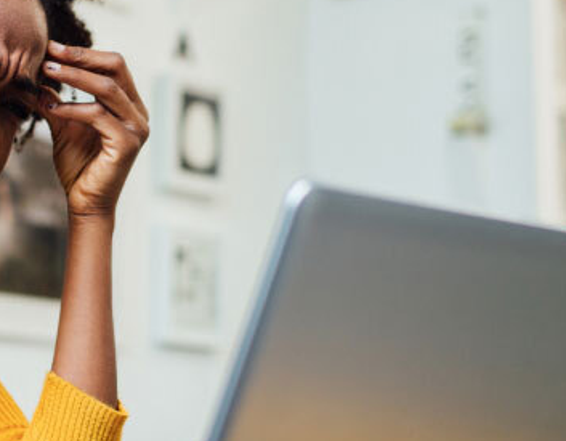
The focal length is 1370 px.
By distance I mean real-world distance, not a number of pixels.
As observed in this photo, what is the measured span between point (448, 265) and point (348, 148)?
3.15 meters

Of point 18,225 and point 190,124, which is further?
point 190,124

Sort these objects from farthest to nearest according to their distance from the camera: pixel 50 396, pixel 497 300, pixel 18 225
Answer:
pixel 18 225, pixel 50 396, pixel 497 300

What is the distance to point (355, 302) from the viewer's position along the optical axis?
0.66 meters

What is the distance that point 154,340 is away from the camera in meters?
3.26

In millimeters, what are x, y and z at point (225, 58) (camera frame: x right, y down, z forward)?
(-152, -425, 3612)

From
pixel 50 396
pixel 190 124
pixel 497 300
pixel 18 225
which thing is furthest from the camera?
pixel 190 124

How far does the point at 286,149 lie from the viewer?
3809mm

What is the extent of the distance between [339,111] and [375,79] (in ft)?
0.47

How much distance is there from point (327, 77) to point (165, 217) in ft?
2.62

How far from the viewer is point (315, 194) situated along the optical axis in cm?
62

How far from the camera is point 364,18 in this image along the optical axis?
385 centimetres

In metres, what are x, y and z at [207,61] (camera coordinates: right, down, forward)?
(-0.19, -0.41, 3.54)

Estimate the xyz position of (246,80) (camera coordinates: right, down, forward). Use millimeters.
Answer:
(-99, -373, 3681)

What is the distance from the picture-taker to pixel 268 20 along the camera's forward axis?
3.79m

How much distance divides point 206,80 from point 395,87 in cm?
56

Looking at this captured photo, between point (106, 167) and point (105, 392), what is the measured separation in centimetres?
23

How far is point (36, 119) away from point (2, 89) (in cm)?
23

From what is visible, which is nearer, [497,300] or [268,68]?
[497,300]

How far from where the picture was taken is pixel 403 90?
3.76 metres

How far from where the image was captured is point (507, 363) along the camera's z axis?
75 cm

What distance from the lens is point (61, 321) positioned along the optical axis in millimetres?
1281

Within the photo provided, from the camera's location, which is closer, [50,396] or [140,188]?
[50,396]
